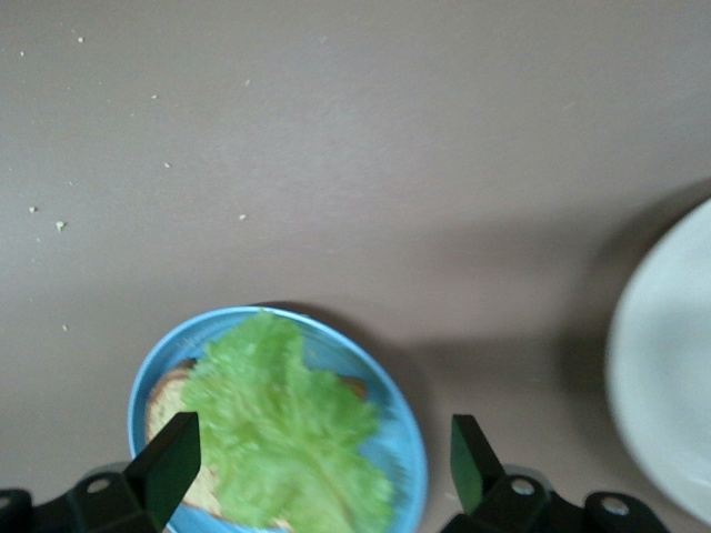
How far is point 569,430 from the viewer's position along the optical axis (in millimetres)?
246

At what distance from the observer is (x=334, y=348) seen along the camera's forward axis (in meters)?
0.247

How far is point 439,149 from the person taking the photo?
0.778ft

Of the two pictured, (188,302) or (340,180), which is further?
(188,302)

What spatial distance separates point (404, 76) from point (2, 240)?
31.0cm

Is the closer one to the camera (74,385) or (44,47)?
(44,47)

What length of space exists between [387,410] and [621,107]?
0.205 meters

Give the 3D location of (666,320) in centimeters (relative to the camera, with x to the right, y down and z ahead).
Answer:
(15.4, 2.6, 21.3)

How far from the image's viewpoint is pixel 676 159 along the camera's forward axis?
0.212 m

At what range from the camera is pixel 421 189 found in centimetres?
24.3

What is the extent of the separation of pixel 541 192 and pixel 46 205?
32.6 cm

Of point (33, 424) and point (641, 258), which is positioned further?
point (33, 424)

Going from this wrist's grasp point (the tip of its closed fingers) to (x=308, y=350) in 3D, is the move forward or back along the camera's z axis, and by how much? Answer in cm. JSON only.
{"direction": "forward", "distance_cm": 8.9}

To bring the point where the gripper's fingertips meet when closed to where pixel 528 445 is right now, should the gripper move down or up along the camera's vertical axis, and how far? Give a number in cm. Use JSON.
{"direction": "down", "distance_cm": 4.6}

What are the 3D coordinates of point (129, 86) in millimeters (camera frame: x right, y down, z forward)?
(-146, -116, 271)

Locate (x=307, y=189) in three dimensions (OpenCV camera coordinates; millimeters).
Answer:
(-31, -47, 257)

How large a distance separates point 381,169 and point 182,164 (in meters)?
0.128

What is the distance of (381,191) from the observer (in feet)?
0.813

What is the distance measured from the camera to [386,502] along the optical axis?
255mm

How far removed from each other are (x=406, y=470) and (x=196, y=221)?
0.664 feet

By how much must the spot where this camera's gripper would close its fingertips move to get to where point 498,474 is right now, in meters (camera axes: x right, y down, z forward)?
(0.048, -0.005, -0.051)

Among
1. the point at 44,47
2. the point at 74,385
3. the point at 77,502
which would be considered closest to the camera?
the point at 77,502

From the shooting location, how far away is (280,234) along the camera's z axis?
0.872 feet

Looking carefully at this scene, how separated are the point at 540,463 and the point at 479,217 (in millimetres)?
151

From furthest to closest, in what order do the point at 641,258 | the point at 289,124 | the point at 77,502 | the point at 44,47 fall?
the point at 44,47 → the point at 289,124 → the point at 641,258 → the point at 77,502

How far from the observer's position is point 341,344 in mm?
241

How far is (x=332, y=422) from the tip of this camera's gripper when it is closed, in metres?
0.086
